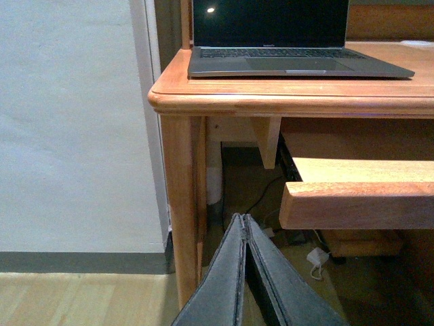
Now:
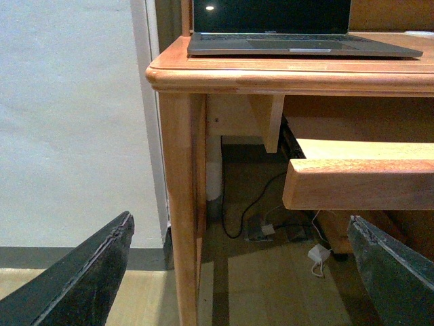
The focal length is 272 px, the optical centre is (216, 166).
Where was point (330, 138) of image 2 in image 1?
[325, 156]
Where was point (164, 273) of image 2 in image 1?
[165, 276]
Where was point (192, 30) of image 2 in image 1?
[192, 41]
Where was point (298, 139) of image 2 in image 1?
[294, 158]
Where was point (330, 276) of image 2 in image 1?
[328, 279]
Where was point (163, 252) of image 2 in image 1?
[165, 257]
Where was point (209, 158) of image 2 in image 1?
[209, 163]
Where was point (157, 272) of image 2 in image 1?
[159, 275]
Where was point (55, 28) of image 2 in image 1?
[58, 42]
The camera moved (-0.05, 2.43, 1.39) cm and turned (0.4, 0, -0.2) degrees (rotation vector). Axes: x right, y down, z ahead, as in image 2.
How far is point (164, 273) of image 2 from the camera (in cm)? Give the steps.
In image 1: (165, 276)
Lens distortion: small
With the camera's turn undone = (165, 276) rotated by (-0.4, 0, 0.2) degrees = (164, 278)
Disparity in y = 278 − 273 = 5 px, too small to triangulate
Depth by eye ≈ 91.5 cm
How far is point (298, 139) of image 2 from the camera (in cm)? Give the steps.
In image 1: (294, 158)
Lens distortion: small
With the camera's turn undone = (294, 158) rotated by (-0.4, 0, 0.2) degrees = (294, 160)
Disparity in y = 160 − 139 = 21 px
Pixels from centre = 160 − 166 = -6 px
Depth = (focal length × move down − pixels from centre × move ahead) ÷ disparity = (272 × 2.43 − (-6) × 1.39) ÷ 21 = (660.96 − (-8.34)) ÷ 21 = 669.3 ÷ 21 = 31.9 cm
